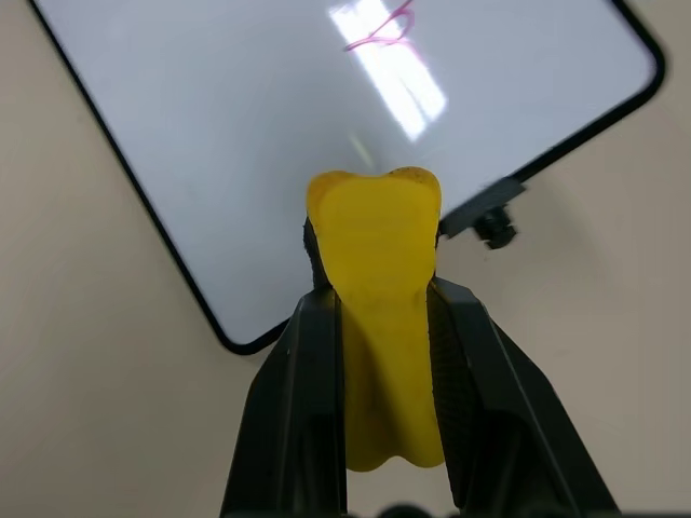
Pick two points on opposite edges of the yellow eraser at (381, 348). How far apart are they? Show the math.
Real size ≈ 6.0 cm
Edge pixels: (372, 176), (387, 459)
Apparent size = √((387 − 372)² + (459 − 176)²) = 283 px
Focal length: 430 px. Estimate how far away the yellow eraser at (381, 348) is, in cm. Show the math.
Depth = focal length × real size ÷ apparent size = 430 × 6.0 ÷ 283 = 9.1 cm
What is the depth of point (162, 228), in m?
0.20
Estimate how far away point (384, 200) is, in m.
0.09
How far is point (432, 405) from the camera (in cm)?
8.6
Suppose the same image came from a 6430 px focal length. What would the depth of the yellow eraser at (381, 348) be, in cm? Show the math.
Depth = focal length × real size ÷ apparent size = 6430 × 6.0 ÷ 283 = 136.3 cm
